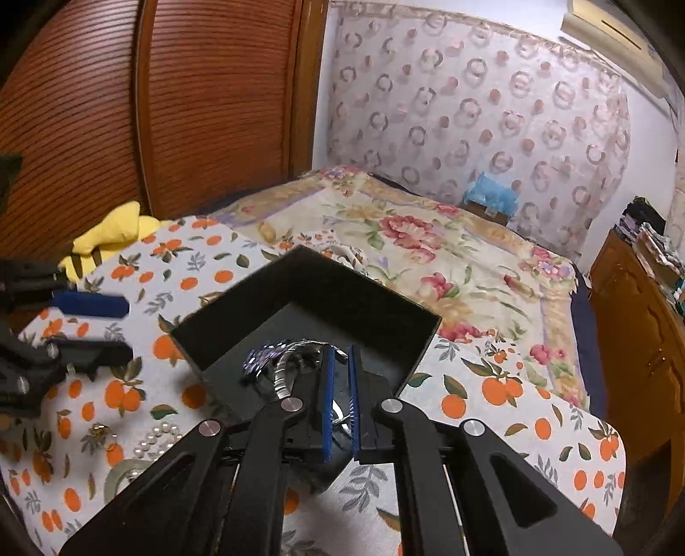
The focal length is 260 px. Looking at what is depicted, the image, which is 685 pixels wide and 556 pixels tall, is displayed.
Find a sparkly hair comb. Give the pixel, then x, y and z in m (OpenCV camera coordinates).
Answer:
(261, 357), at (-0.056, 0.049, 0.176)

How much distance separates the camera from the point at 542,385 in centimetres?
47.9

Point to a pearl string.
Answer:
[156,441]

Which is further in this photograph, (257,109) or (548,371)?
(257,109)

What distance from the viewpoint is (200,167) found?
2.624 feet

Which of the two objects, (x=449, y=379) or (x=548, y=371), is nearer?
(x=449, y=379)

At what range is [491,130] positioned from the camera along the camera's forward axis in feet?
4.372

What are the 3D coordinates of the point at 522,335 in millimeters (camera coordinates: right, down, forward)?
(507, 130, 605)

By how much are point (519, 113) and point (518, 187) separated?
0.543m

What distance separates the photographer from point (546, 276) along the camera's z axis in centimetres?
85.6

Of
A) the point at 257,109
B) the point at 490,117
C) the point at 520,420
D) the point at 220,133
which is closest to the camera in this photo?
the point at 520,420

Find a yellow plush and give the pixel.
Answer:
(111, 233)

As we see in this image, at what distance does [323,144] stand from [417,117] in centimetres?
85.8

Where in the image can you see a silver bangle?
[285, 372]

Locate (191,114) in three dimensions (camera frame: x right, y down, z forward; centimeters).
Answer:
(-51.3, -59.6, 64.5)

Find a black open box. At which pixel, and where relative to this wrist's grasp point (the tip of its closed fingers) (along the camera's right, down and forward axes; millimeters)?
(411, 342), offset (49, 2, 52)

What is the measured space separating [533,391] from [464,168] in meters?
1.846

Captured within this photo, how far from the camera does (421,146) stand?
1656 mm

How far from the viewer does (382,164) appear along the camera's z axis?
6.213 ft

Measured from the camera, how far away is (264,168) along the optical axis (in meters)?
1.096

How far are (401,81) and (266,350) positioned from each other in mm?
2034

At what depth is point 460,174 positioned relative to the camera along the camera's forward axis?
1.635 meters
